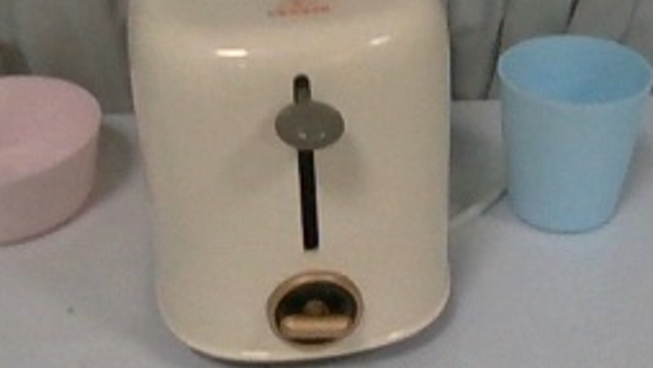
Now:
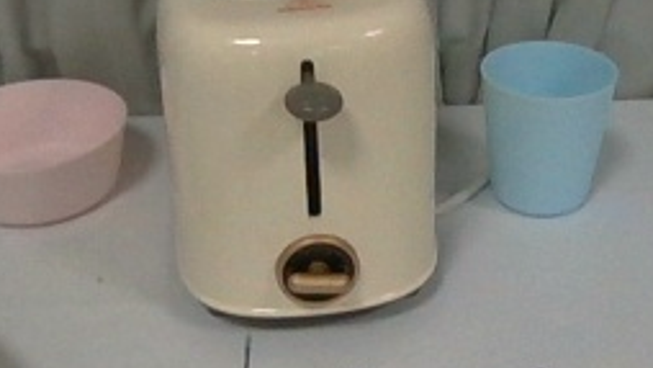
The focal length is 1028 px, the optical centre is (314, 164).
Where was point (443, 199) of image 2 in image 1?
[456, 214]
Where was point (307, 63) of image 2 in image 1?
[301, 77]
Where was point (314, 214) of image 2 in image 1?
[311, 249]
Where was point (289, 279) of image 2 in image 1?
[282, 321]
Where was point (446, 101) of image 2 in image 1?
[457, 100]
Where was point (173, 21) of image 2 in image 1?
[149, 25]
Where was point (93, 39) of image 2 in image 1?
[64, 28]
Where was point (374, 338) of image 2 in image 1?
out of view
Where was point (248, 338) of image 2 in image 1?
out of view
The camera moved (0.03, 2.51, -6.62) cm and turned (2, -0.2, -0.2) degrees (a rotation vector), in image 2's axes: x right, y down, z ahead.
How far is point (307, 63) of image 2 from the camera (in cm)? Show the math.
In image 1: (301, 77)
Lens distortion: small
Corrected for the turn = (301, 77) rotated by (-2, 0.2, 0.2) degrees = (305, 113)
Parallax in y = 113 - 63 = 50 px
Pixels from centre = 113 - 164 = -51 px
Depth = (focal length × move down - pixels from centre × move ahead) / parallax = (1028 × 2.51 - (-51) × (-6.62)) / 50 = (2580.28 - 337.62) / 50 = 2242.66 / 50 = 44.9 cm
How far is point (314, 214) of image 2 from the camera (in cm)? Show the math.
In image 1: (311, 249)
Lens distortion: small
Corrected for the turn = (311, 249) rotated by (-2, 0.2, 0.2) degrees = (314, 285)
Parallax in y = 285 - 214 = 71 px
Pixels from centre = 285 - 164 = 121 px
Depth = (focal length × move down - pixels from centre × move ahead) / parallax = (1028 × 2.51 - 121 × (-6.62)) / 71 = (2580.28 - (-801.02)) / 71 = 3381.3 / 71 = 47.6 cm
